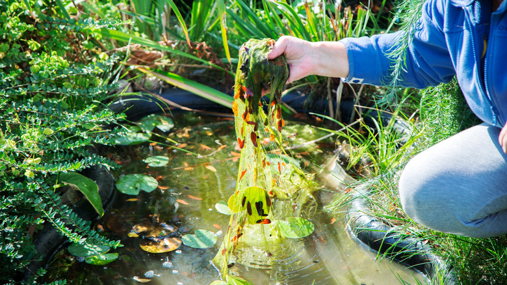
- Give the depth of the clump of green algae relative to the camera. [meters] Answer in a sentence.
- The image puts the clump of green algae at a depth of 1.28 m.
- What is the maximum extent of the clump of green algae? [meters] Answer in a sentence.
- Measured along its longest side, the clump of green algae is about 0.59 m.
